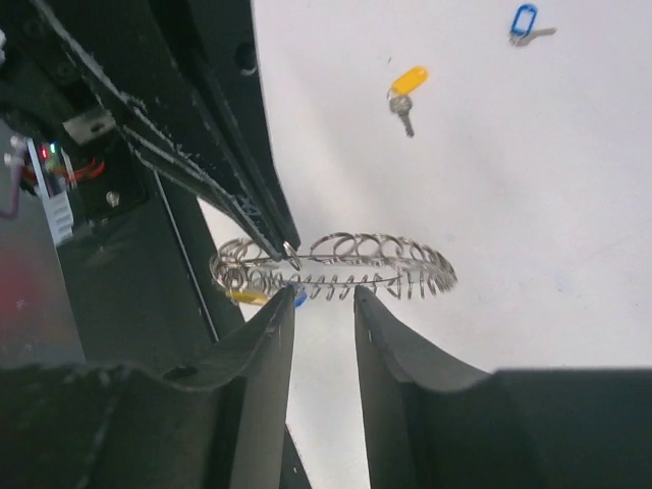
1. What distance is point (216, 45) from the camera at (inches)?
That's 4.6 inches.
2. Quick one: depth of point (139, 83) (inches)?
It's roughly 4.3 inches from the lens.
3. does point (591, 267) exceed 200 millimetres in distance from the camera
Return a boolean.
true
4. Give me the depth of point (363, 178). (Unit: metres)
The depth is 0.435 metres.
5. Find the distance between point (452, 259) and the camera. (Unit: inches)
I'd say 16.1 inches.
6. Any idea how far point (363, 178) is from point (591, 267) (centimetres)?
That's roughly 24.9 centimetres.
